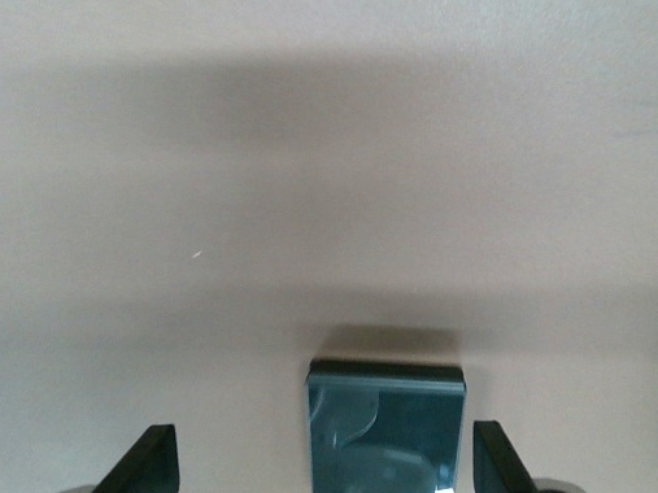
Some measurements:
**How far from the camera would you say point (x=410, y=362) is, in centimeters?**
23.3cm

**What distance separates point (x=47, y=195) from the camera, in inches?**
8.7in

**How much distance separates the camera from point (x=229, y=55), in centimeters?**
18.8cm

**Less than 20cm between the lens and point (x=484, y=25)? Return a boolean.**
true

